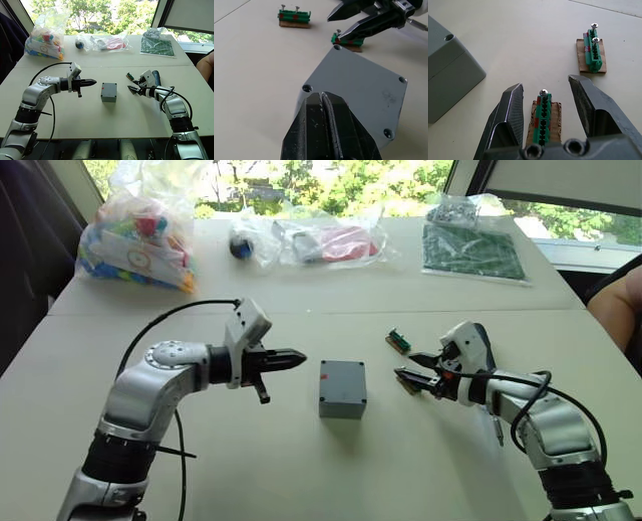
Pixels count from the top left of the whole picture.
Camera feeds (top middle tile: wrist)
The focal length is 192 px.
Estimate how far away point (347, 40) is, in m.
0.256
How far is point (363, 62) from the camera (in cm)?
17.8
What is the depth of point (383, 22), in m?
0.232
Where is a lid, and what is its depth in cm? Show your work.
Location: (360, 90)
Endpoints: (308, 78), (400, 112)
Apparent size = sqrt((400 - 308)**2 + (112 - 78)**2) = 98 px
True size ~ 7.9 cm
Depth = focal length * true size / apparent size = 192 * 7.9 / 98 = 15.5 cm
